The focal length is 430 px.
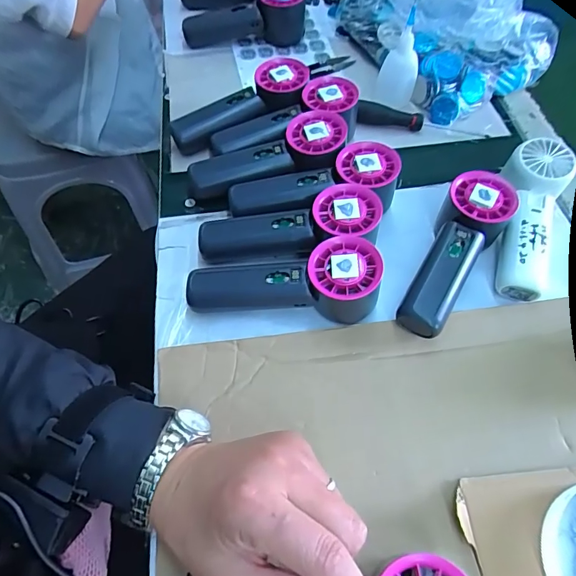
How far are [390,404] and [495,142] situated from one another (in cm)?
33.2

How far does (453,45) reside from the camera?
506 mm

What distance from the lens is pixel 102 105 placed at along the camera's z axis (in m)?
0.77

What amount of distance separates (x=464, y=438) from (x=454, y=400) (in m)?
0.03

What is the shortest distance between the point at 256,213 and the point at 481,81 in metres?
0.32

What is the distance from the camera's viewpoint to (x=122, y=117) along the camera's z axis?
2.469 ft

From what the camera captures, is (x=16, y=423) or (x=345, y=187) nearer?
(x=16, y=423)

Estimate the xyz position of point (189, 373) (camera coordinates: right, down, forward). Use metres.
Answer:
(-0.077, 0.067, 0.338)

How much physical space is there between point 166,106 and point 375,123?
25.1 cm

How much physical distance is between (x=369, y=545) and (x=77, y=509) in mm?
196

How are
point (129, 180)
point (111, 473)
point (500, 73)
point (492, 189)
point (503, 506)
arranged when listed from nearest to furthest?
point (111, 473)
point (503, 506)
point (492, 189)
point (500, 73)
point (129, 180)

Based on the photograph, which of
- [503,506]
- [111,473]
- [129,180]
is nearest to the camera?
[111,473]

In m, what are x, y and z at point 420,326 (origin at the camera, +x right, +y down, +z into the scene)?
(0.103, 0.030, 0.338)

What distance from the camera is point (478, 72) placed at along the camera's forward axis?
488 mm

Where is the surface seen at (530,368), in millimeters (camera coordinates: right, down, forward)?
(193, 65, 344)

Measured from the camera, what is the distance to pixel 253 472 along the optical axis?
0.21 meters

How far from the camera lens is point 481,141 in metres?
0.48

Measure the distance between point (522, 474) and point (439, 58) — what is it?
43.9cm

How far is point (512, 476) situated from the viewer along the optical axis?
0.30 meters

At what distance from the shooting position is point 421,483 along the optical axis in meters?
0.30

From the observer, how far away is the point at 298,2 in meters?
0.54

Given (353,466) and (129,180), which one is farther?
(129,180)

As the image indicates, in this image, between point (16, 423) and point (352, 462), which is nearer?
point (16, 423)
